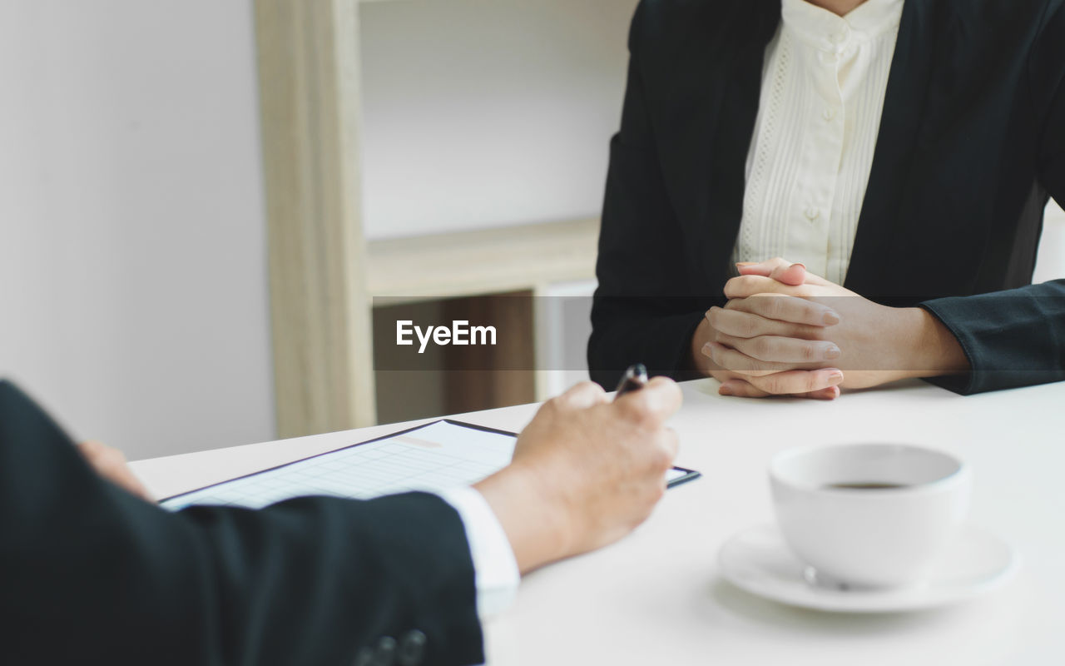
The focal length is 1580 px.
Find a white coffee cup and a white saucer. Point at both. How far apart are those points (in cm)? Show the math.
White coffee cup: pixel (867, 513), depth ≈ 78.1 cm
White saucer: pixel (792, 588), depth ≈ 81.4 cm
Gap across the image ≈ 5.3 cm
Depth gap = 81.4 - 78.1 = 3.3 cm
Distance = sqrt(gap across the image^2 + depth gap^2) = sqrt(5.3^2 + 3.3^2) = 6.2 cm
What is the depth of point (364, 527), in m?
0.784
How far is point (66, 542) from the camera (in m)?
0.695
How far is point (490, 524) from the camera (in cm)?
84.2
